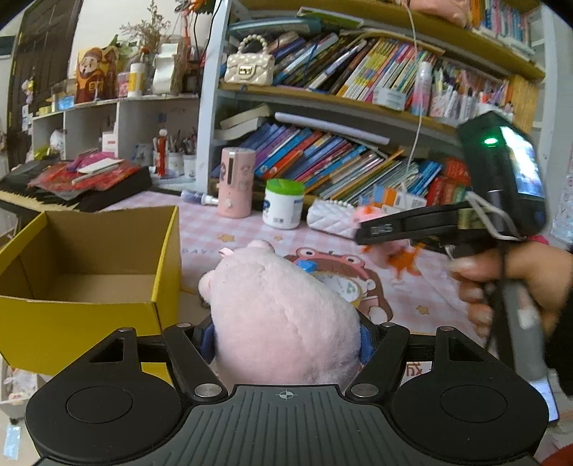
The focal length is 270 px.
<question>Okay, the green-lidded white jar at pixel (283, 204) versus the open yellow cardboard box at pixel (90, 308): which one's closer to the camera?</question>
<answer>The open yellow cardboard box, by the look of it.</answer>
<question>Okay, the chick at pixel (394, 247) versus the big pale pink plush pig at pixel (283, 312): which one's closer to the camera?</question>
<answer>The big pale pink plush pig, by the look of it.</answer>
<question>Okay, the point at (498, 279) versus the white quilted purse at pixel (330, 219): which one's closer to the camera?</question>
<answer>The point at (498, 279), by the look of it.</answer>
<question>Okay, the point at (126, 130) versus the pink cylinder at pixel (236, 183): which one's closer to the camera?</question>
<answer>The pink cylinder at pixel (236, 183), by the look of it.</answer>
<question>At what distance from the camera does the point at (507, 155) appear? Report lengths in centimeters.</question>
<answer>Approximately 10.7 centimeters.</answer>
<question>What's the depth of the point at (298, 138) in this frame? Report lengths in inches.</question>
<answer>Roughly 27.1 inches from the viewpoint.</answer>
